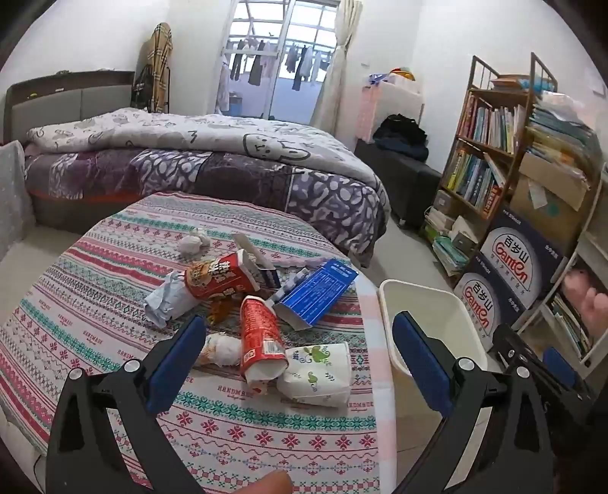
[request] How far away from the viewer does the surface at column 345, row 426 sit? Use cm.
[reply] Depth: 20.5 cm.
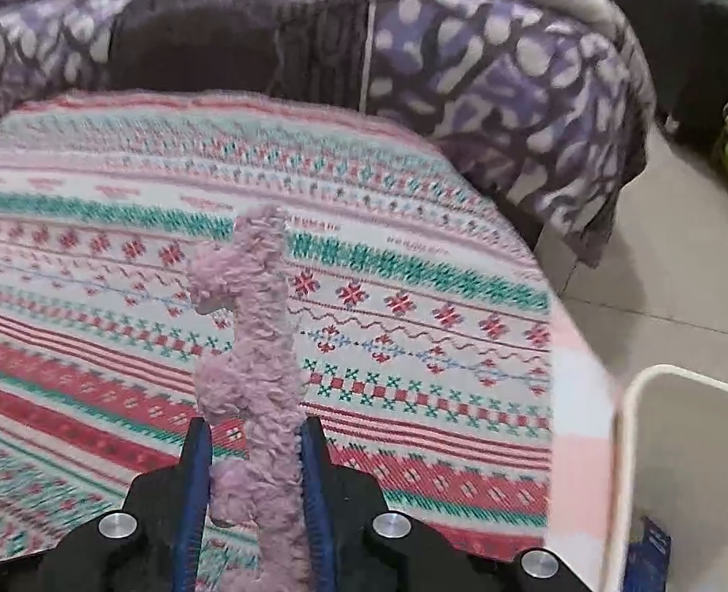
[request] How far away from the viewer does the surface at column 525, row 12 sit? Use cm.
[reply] Depth: 40.5 cm.
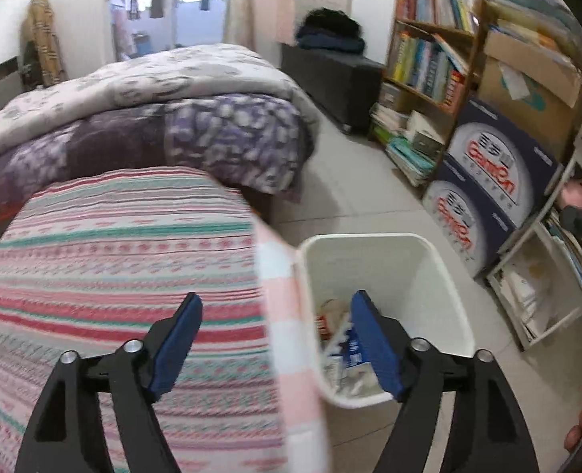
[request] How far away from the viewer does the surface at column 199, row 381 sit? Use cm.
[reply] Depth: 19.5 cm.
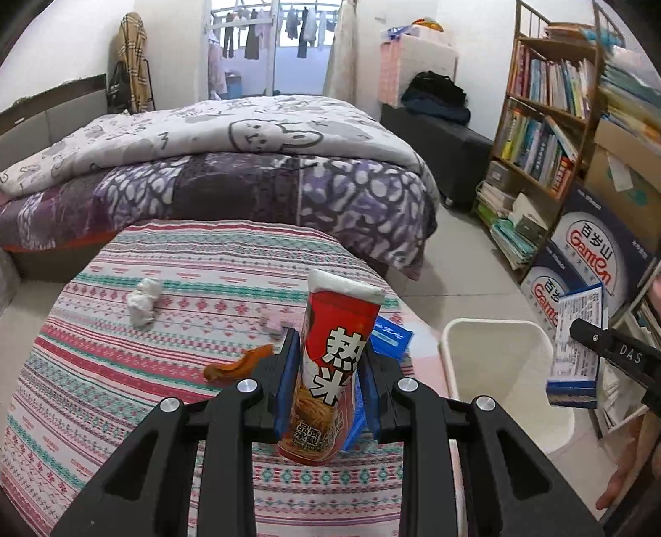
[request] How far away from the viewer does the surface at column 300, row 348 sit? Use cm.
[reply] Depth: 10.7 cm.
